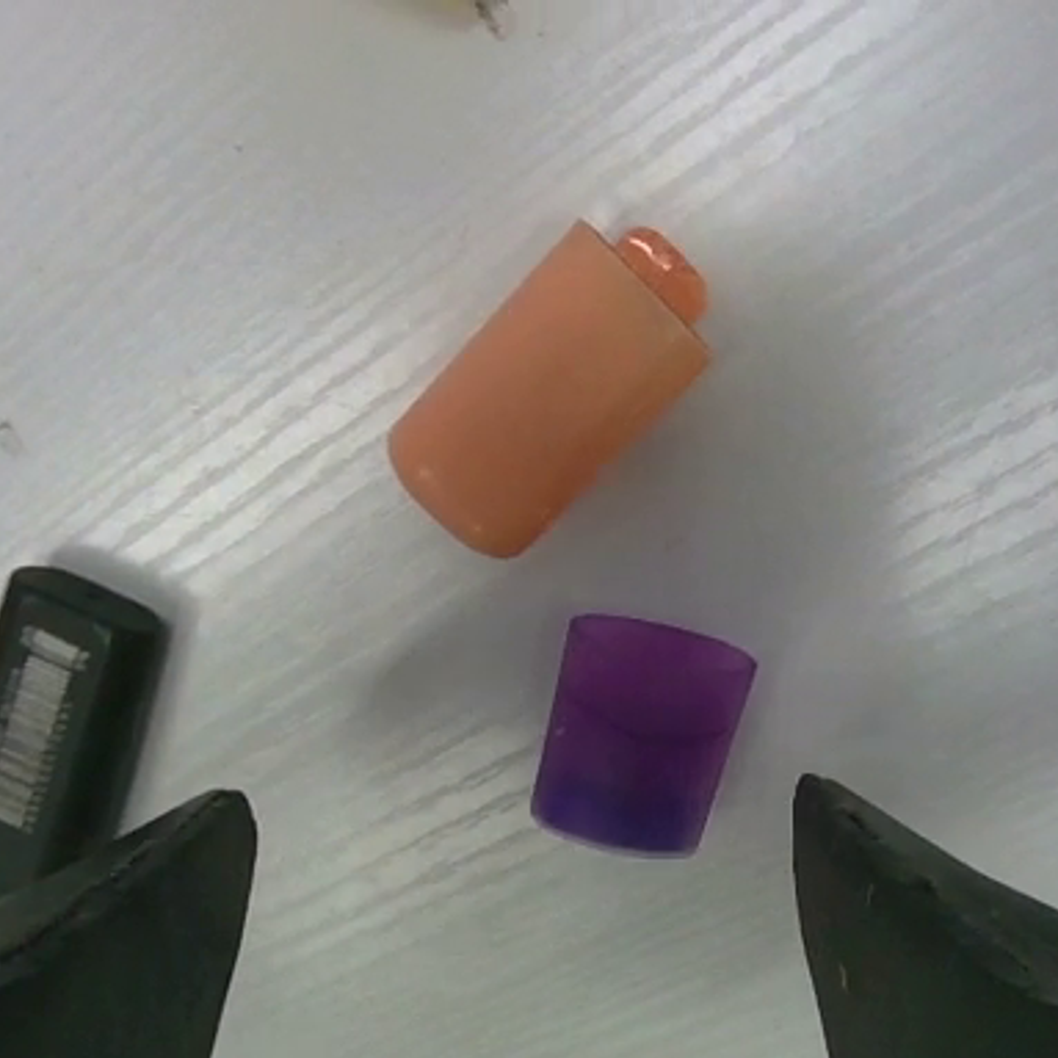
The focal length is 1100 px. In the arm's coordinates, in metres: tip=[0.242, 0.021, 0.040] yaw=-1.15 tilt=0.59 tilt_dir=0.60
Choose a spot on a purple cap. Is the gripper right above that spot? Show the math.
Purple cap: pixel (647, 705)
Going straight down, the gripper lands at: (532, 776)
Offset right in the picture ~ 0.017 m
Offset up in the picture ~ 0.012 m
Picture right, in the arm's axes = (cos(yaw), sin(yaw)) = (cos(-1.15), sin(-1.15)) = (0.408, -0.913)
Picture up, in the arm's axes = (-sin(yaw), cos(yaw)) = (0.913, 0.408)
Move = offset right * picture right + offset up * picture up = 0.017 * (0.408, -0.913) + 0.012 * (0.913, 0.408) = (0.018, -0.011) m
Goal = tip + move = (0.242, 0.021) + (0.018, -0.011) = (0.260, 0.010) m
Length of the move = sqrt(0.018**2 + (-0.011)**2) = 0.021 m
Lined up (within 0.02 m)? 0.021 >= 0.02, so no
